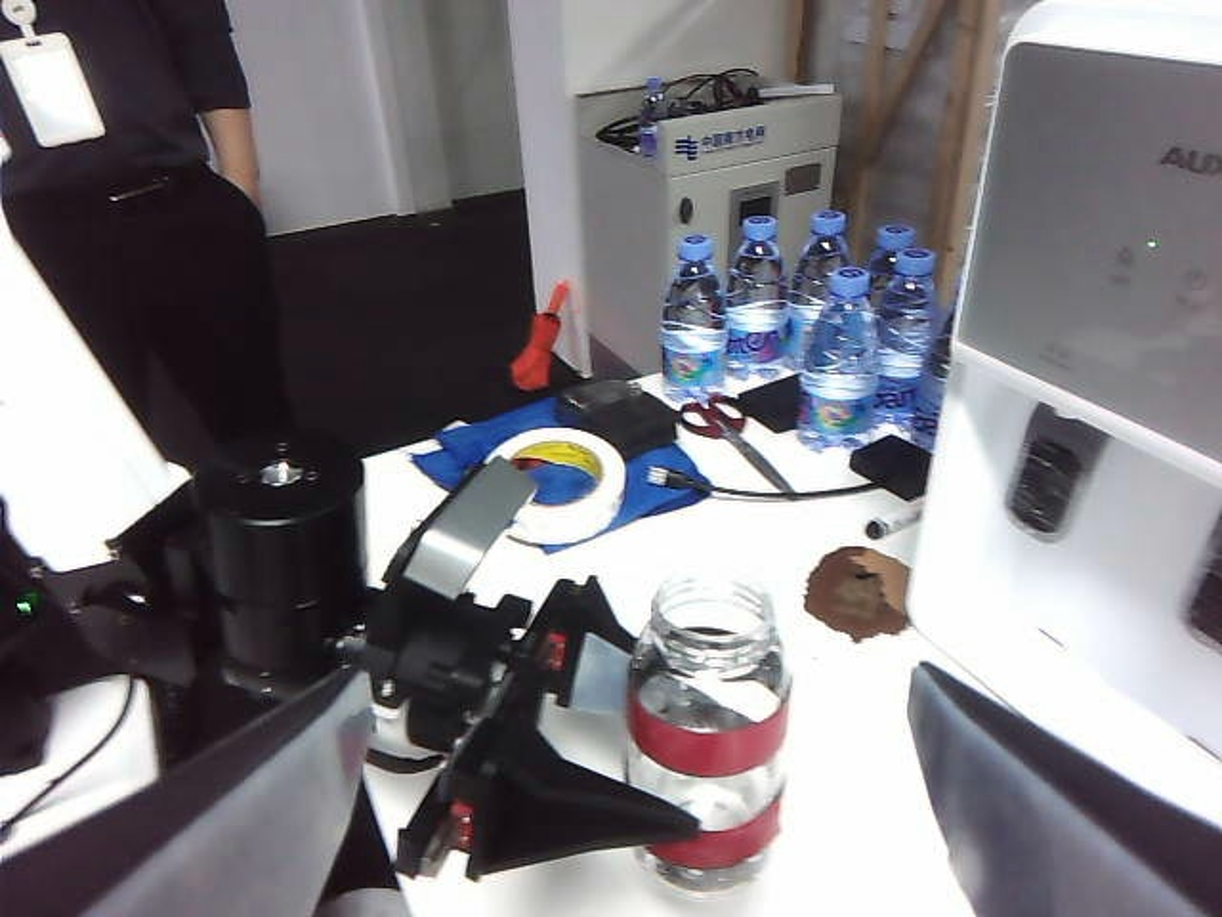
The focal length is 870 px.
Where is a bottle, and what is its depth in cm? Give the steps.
Pixel: (837, 381)
Opposite edges: (835, 445), (844, 267)
Size in the image = √((844 - 835)² + (445 - 267)²) = 178 px
Real size ≈ 16.7 cm
Depth = focal length · real size / size in the image = 870 · 16.7 / 178 = 81.6 cm
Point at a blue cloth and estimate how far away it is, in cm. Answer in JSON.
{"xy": [468, 444], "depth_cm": 82.6}
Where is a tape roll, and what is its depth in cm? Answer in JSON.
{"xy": [545, 524], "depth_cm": 68.6}
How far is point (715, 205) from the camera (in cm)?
216.5
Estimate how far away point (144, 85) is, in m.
1.107
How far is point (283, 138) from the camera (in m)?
3.802
